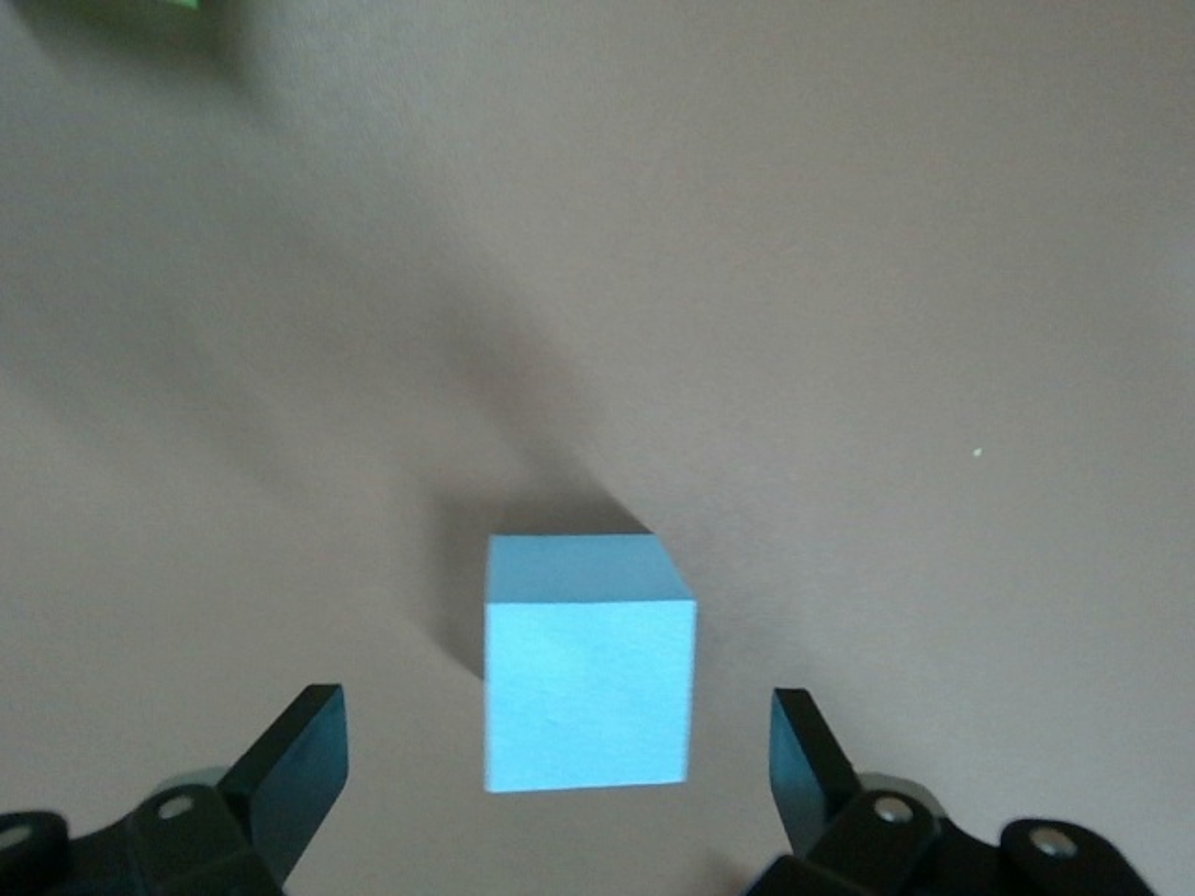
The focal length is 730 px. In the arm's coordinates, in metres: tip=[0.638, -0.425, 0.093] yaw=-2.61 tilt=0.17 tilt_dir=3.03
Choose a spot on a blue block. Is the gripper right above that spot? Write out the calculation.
Blue block: pixel (589, 658)
Going straight down, the gripper lands at: (547, 653)
Error right in the picture ≈ 0.012 m
Error up in the picture ≈ -0.003 m
Picture right, in the arm's axes = (cos(yaw), sin(yaw)) = (cos(-2.61), sin(-2.61)) = (-0.862, -0.507)
Picture up, in the arm's axes = (-sin(yaw), cos(yaw)) = (0.507, -0.862)
Move = error right × picture right + error up × picture up = 0.012 × (-0.862, -0.507) + (-0.003) × (0.507, -0.862) = (-0.012, -0.003) m
Goal = tip + move = (0.638, -0.425) + (-0.012, -0.003) = (0.626, -0.428) m
Distance to move = √((-0.012)² + (-0.003)²) = 0.012 m
Lined up (within 0.02 m)? 0.012 < 0.02, so yes
